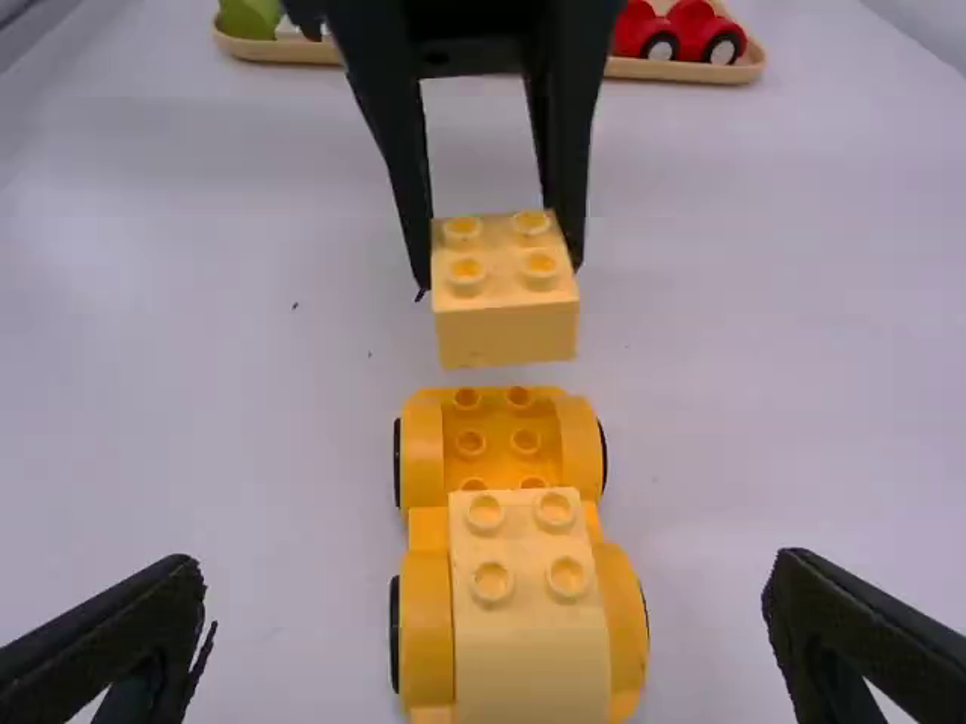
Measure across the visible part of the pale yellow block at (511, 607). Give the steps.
Actual span ≈ 3.2 cm
Opposite edges: (453, 609), (602, 604)
Apparent span = √((602 − 453)² + (609 − 604)²) = 149 px
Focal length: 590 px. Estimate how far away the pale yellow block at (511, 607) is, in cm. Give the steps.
Distance = focal length × actual span ÷ apparent span = 590 × 3.2 ÷ 149 = 12.7 cm
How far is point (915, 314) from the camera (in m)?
0.258
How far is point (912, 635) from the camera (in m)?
0.064
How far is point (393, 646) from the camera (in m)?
0.134
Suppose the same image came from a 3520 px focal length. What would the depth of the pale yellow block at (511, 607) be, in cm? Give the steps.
Distance = focal length × actual span ÷ apparent span = 3520 × 3.2 ÷ 149 = 75.6 cm
